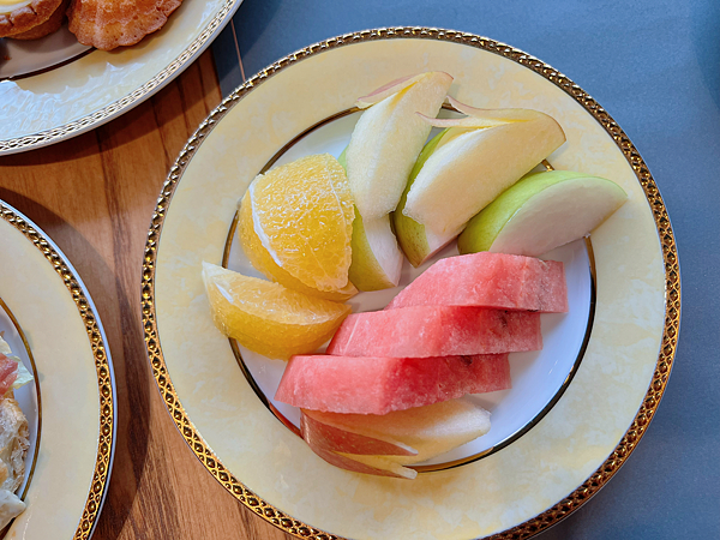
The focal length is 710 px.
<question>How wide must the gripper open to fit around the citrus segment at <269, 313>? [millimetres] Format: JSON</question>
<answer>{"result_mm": 31}</answer>
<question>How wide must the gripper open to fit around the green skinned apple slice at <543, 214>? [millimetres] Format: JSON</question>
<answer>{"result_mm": 33}</answer>
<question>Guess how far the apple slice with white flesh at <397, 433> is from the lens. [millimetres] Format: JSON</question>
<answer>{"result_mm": 291}</answer>
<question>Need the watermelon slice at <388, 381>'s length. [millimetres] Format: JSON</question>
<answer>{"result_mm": 93}</answer>
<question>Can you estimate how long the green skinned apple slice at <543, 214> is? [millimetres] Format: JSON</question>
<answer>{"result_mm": 73}</answer>
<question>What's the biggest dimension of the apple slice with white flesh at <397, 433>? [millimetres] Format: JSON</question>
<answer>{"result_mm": 76}</answer>
